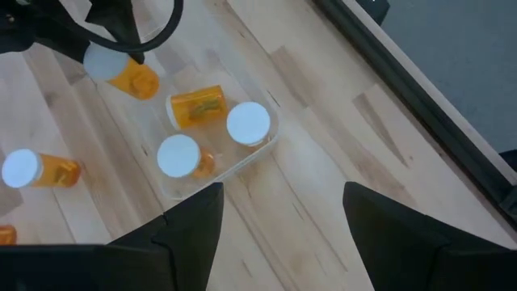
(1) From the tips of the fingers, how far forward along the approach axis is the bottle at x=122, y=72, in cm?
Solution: About 16.7 cm.
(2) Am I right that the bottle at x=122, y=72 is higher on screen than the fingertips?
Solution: Yes.
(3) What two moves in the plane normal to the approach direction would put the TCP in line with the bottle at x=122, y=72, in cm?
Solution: 14.4 cm left; 3.5 cm up.
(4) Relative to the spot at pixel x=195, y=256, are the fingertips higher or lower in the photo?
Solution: Higher.
